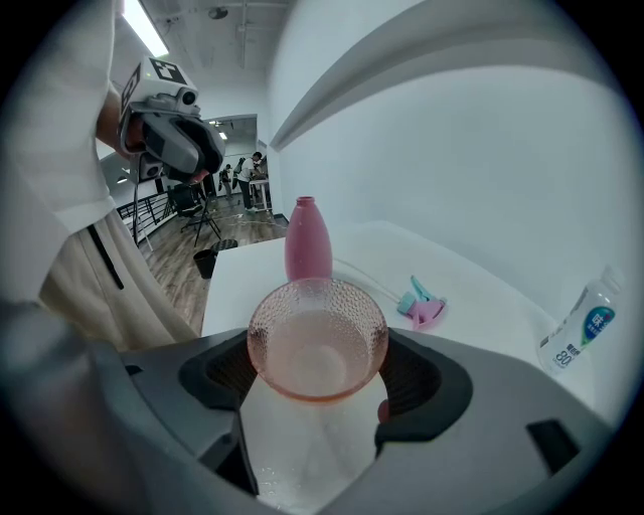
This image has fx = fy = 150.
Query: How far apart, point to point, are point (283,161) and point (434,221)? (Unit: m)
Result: 2.70 m.
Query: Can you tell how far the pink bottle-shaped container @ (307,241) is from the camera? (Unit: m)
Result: 0.22 m.
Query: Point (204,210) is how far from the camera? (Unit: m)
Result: 2.24 m.
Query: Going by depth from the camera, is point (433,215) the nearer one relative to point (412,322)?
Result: No.
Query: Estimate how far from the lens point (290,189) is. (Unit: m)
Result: 2.27 m.
